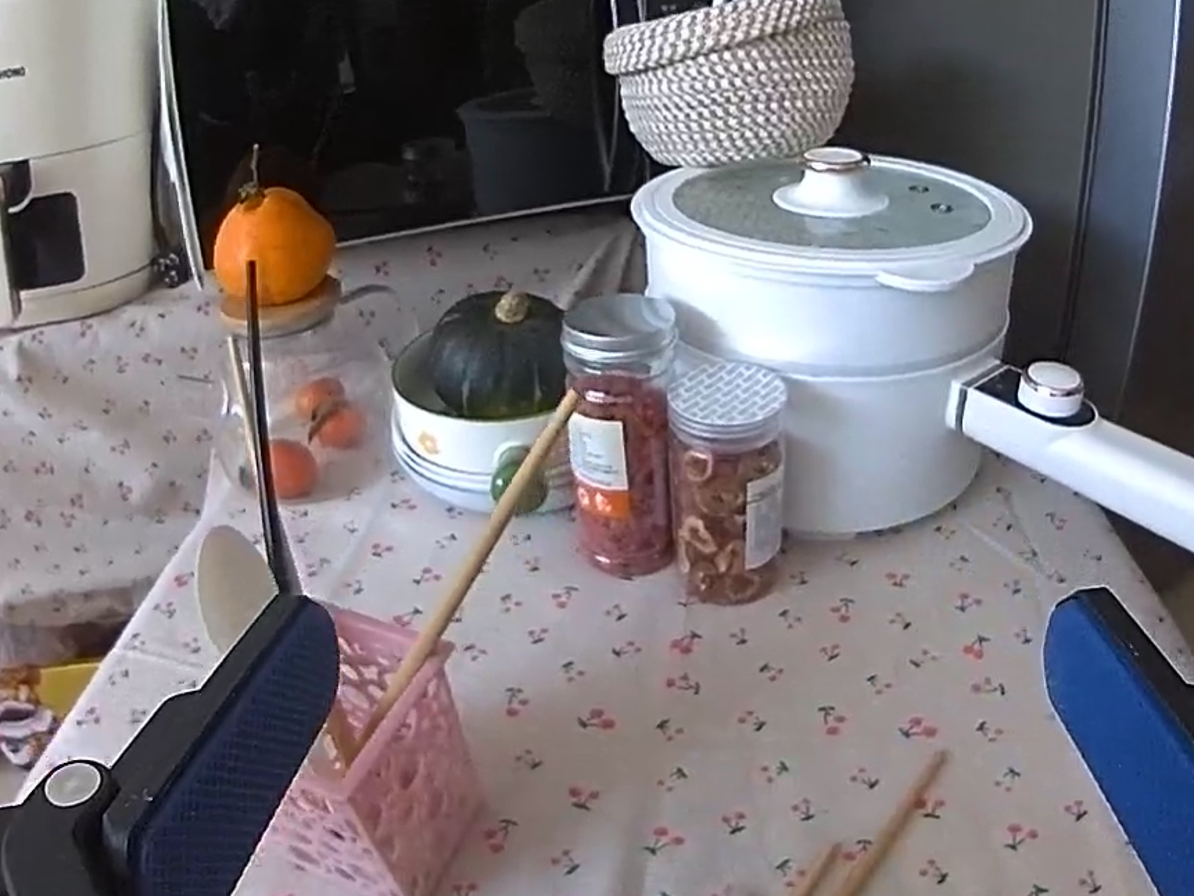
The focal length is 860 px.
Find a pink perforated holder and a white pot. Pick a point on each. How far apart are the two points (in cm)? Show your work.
Pink perforated holder: at (377, 828), depth ≈ 24.5 cm
White pot: at (846, 272), depth ≈ 39.7 cm
Difference across the image ≈ 26.9 cm
Depth difference = 39.7 - 24.5 = 15.2 cm
Straight-line distance = sqrt(difference across the image^2 + depth difference^2) = sqrt(26.9^2 + 15.2^2) = 30.9 cm
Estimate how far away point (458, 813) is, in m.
0.30
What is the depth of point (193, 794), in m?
0.07
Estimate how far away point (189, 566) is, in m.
0.45
